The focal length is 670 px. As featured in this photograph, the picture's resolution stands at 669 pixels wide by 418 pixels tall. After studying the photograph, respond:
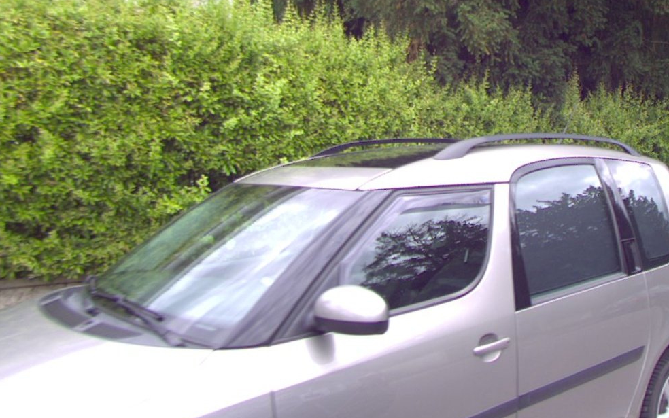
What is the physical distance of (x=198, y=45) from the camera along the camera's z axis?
17.6ft

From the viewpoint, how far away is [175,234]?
3.24 metres

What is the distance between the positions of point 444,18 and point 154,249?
16.3ft

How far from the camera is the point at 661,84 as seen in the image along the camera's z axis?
8.64 metres

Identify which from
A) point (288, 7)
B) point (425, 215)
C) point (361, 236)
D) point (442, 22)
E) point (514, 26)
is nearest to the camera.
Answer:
point (425, 215)

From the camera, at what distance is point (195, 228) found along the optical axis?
3.24 meters

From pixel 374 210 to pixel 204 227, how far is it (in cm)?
113

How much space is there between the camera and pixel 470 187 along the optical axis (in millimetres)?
2664

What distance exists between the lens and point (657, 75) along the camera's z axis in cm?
862

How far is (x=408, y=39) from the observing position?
6.75m

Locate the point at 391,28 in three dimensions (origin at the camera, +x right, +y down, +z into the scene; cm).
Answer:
(62, -189, 726)

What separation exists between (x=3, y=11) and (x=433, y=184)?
371 cm

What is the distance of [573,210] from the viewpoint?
295 cm

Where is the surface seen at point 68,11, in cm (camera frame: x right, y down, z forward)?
(-190, -139, 515)

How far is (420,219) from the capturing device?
11.0 feet

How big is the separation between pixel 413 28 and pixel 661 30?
474 cm

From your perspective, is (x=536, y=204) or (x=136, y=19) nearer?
(x=536, y=204)

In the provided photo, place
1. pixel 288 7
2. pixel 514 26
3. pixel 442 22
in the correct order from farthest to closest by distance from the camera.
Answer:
pixel 442 22 → pixel 514 26 → pixel 288 7

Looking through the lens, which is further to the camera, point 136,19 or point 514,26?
point 514,26

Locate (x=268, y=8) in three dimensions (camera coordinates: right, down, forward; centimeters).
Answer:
(-56, -170, 601)

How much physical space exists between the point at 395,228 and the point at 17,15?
9.79ft

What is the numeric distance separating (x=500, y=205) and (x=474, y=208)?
0.28 meters

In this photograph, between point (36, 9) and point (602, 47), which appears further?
point (602, 47)
